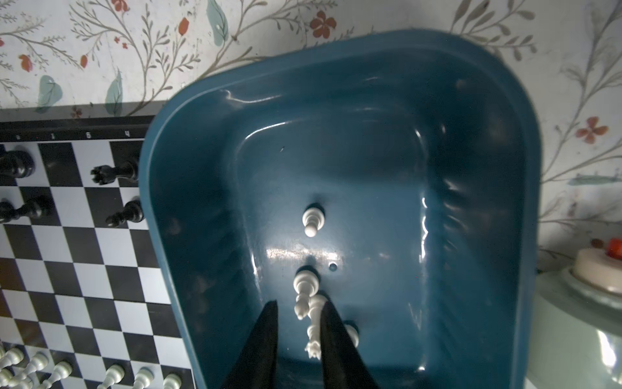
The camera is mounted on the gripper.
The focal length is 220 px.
Coming at the white pawn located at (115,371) from the side nearest the gripper: is that from the left or right in the image? Answer in JSON. -> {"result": "right"}
In a left-to-right mirrored copy of this picture, which half holds the part of the black-and-silver checked chessboard located at (85,303): left or right? Answer in JSON. -> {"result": "right"}
To approach the white pawn from its side facing away from the gripper, should you come in from the left or right, in the camera's view? Answer in JSON. -> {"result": "left"}
